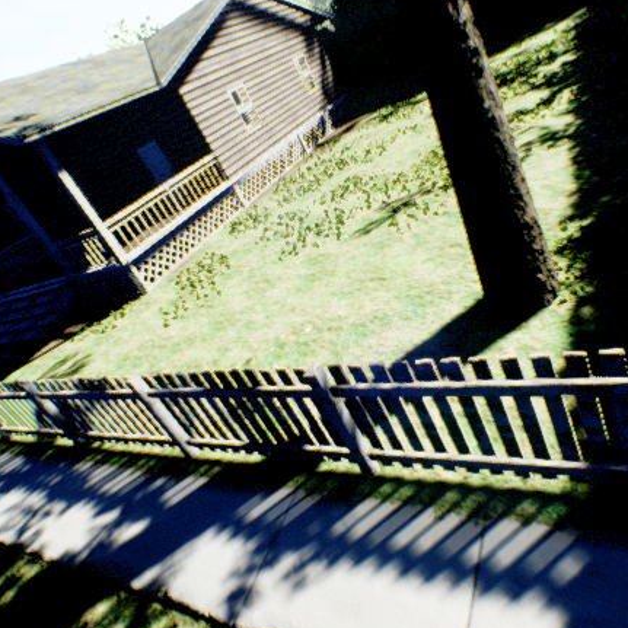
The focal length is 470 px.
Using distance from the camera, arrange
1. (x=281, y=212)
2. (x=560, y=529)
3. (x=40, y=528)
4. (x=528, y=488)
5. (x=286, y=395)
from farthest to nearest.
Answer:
(x=281, y=212)
(x=40, y=528)
(x=286, y=395)
(x=528, y=488)
(x=560, y=529)

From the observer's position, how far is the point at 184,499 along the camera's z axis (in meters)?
5.25

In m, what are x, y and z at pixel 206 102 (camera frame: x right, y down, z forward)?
(-3.49, -6.93, 14.84)

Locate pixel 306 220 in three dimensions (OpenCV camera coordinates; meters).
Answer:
(-0.16, -2.41, 11.71)

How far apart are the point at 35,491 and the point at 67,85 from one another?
11.9 meters

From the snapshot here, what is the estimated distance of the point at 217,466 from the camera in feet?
17.7

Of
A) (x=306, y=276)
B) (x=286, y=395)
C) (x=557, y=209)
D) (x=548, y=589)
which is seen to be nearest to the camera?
(x=548, y=589)

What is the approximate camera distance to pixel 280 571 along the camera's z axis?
3998mm

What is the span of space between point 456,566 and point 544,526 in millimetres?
662

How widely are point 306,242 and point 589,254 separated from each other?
6.09m

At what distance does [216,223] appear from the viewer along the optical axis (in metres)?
14.9

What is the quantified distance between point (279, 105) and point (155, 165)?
5406 millimetres

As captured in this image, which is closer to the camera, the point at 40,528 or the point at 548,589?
the point at 548,589

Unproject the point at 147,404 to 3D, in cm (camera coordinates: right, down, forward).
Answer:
(-185, 99, 546)

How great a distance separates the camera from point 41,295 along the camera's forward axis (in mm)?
14687

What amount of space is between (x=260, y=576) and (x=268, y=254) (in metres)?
7.73

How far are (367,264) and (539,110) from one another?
656cm

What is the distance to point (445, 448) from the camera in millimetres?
3841

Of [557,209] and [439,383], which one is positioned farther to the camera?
[557,209]

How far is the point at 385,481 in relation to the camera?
4.20 metres

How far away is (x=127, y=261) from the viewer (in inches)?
479

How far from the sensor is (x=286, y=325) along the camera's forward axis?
761 cm
